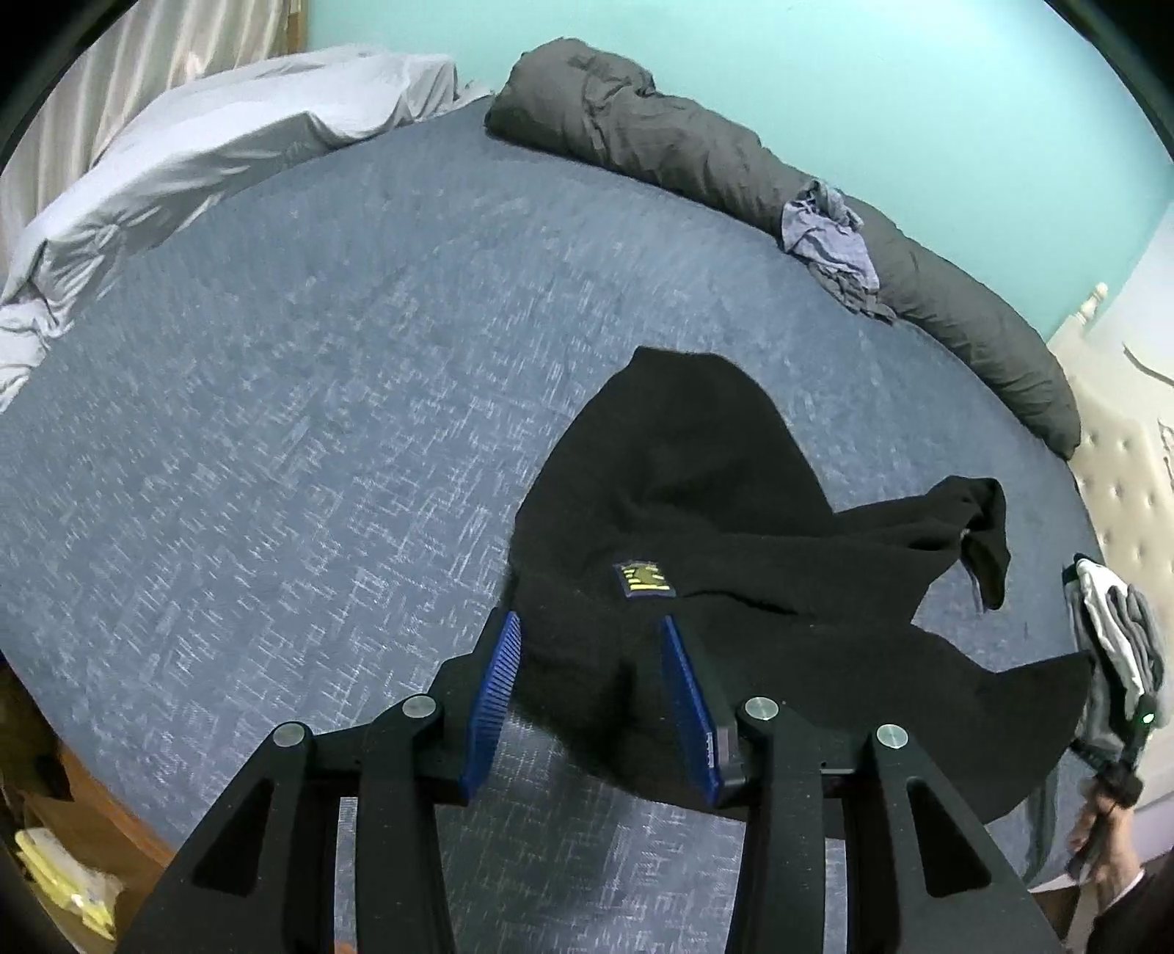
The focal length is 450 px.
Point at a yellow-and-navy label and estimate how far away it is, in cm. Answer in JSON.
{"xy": [640, 578], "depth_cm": 25.5}
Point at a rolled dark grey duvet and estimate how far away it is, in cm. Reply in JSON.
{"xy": [659, 123], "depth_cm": 61.9}
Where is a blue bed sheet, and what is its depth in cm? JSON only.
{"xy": [330, 412], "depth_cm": 26.4}
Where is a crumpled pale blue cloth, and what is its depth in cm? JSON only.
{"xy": [828, 234], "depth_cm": 67.5}
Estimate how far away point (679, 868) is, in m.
0.181
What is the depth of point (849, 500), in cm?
38.7
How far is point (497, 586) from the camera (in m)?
0.244
